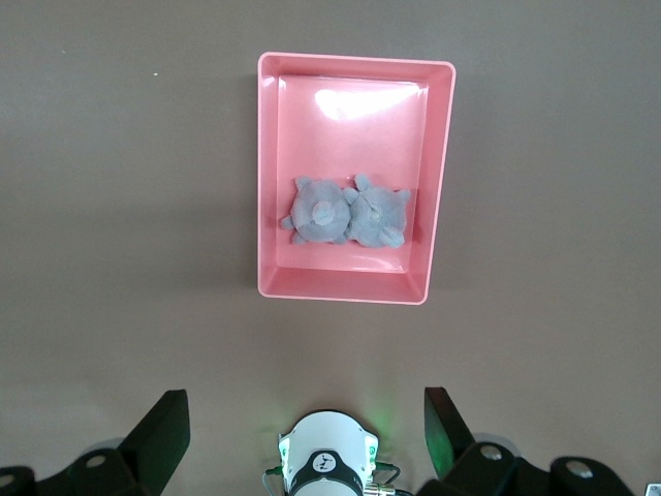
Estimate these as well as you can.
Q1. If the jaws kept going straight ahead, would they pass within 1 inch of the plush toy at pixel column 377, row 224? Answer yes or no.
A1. no

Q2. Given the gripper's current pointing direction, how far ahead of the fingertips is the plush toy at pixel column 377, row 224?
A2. approximately 16.0 inches

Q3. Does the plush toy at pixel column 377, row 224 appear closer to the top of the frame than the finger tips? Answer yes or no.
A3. yes

